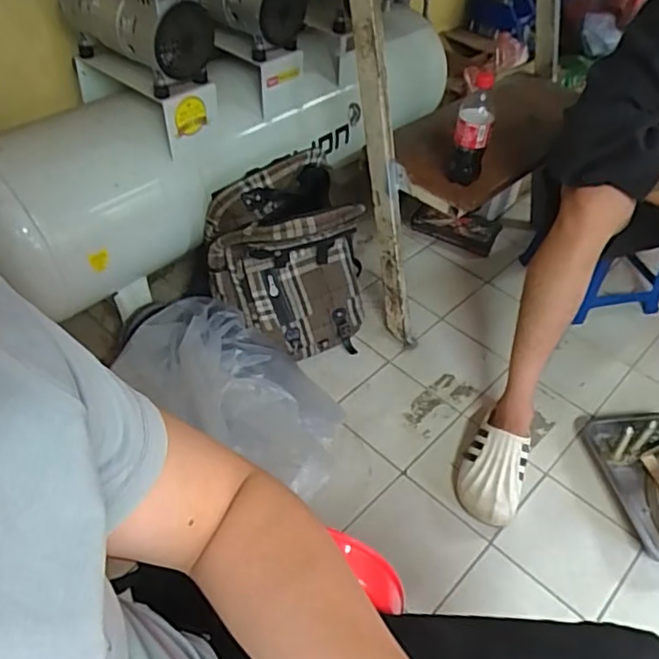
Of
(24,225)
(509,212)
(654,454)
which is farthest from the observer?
(509,212)

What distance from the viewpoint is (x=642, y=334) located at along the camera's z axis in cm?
140.4

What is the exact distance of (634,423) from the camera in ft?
3.891

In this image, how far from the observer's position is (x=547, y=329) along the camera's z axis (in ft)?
3.376

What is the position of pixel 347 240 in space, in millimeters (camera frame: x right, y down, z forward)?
(37, -181, 1240)

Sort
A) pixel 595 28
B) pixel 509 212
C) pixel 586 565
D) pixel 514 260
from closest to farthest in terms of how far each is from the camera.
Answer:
pixel 586 565, pixel 514 260, pixel 509 212, pixel 595 28

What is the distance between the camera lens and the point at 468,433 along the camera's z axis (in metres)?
1.202

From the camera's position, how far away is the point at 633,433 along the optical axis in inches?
46.48

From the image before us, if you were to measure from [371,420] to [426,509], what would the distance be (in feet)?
0.651

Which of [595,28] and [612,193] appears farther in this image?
[595,28]

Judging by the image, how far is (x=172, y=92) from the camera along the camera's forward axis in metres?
0.946

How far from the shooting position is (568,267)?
962 millimetres

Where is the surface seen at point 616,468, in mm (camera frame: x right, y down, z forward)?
(552, 267, 1167)

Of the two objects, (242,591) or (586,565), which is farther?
(586,565)

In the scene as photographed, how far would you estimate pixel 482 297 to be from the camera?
4.774 feet

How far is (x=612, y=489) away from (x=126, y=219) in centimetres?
100.4

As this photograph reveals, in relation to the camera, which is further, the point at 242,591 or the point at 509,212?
the point at 509,212

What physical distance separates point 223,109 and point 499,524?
0.886 meters

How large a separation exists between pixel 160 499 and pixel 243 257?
0.839 metres

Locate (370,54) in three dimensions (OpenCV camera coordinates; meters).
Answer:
(0.063, -0.426, 0.940)

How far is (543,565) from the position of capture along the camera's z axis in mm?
1023

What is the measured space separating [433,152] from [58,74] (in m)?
0.662

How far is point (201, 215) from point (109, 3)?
0.364 m
